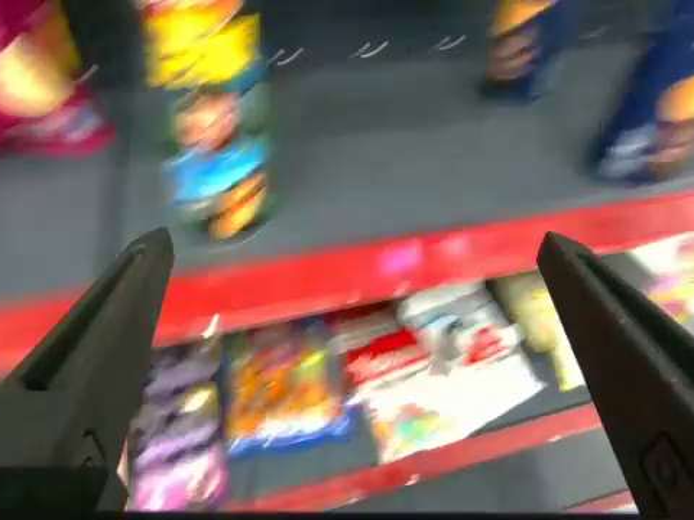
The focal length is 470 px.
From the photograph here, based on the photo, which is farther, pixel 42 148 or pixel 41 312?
pixel 42 148

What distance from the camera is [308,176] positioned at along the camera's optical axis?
35.2cm

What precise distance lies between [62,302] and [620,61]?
61.4 centimetres

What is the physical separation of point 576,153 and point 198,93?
305mm

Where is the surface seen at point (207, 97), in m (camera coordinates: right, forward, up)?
(-0.075, 0.249, 0.087)

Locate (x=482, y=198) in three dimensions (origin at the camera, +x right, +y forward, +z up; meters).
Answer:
(0.097, 0.342, 0.043)

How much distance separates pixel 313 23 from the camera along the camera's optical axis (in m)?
0.514

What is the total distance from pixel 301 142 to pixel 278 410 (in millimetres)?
383

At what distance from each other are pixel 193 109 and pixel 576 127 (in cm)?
33.8

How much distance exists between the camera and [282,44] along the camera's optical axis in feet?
1.694

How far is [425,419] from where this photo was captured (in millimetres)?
646

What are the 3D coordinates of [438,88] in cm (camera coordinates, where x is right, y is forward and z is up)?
(9.2, 47.8, 17.1)

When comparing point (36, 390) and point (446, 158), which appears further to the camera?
point (446, 158)

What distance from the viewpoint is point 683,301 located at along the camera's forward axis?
776 millimetres

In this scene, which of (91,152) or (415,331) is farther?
(415,331)

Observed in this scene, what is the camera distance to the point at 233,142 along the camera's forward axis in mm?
266

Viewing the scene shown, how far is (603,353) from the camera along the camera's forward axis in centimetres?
10.4

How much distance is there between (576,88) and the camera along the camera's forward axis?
1.612 feet

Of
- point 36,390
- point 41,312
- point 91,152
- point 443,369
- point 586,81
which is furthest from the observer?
point 443,369

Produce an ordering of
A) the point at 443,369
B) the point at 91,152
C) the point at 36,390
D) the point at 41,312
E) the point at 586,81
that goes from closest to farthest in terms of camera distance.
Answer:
the point at 36,390
the point at 41,312
the point at 91,152
the point at 586,81
the point at 443,369

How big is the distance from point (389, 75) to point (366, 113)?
0.300 ft

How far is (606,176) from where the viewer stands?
372mm

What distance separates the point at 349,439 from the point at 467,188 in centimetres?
41.4
